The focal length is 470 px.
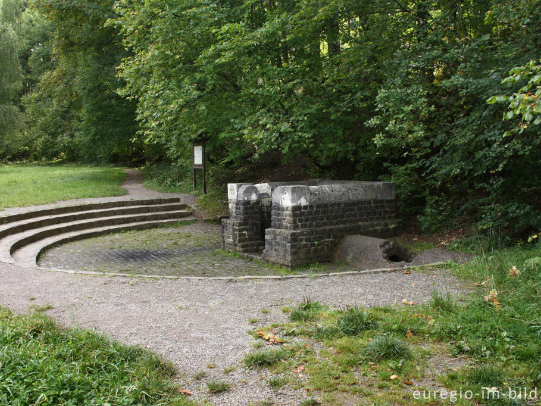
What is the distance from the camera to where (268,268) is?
28.0 feet

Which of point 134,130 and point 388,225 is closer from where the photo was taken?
point 388,225

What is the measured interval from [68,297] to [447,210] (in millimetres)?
8328

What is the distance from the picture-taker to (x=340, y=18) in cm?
1059

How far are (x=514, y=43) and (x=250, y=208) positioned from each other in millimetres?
5613

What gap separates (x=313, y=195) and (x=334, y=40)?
5076 mm

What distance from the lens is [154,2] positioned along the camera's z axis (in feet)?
38.7

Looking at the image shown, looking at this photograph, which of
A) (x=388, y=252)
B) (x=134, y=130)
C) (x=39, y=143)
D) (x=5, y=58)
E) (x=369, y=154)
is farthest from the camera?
(x=39, y=143)

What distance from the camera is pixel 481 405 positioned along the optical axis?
10.5 feet

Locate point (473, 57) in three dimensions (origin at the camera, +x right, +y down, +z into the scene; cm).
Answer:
(355, -255, 824)

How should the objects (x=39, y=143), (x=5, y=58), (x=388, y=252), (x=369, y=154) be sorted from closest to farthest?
(x=388, y=252) → (x=369, y=154) → (x=5, y=58) → (x=39, y=143)

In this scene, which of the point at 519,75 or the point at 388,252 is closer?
the point at 519,75

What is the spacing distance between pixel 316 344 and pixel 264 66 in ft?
28.3

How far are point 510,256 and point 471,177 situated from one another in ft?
13.7

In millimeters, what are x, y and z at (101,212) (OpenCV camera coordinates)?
(-4861, 282, 13417)

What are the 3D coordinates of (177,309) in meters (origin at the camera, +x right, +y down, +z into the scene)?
(-1.09, 1.24, 5.44)

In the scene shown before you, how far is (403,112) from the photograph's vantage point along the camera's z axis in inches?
337

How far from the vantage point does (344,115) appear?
11.1m

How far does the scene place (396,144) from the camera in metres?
9.18

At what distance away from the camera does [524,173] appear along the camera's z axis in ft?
30.3

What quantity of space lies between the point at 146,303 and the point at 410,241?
6.22 metres

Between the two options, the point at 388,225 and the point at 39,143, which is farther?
the point at 39,143

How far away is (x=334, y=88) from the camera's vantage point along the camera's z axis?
1074 centimetres
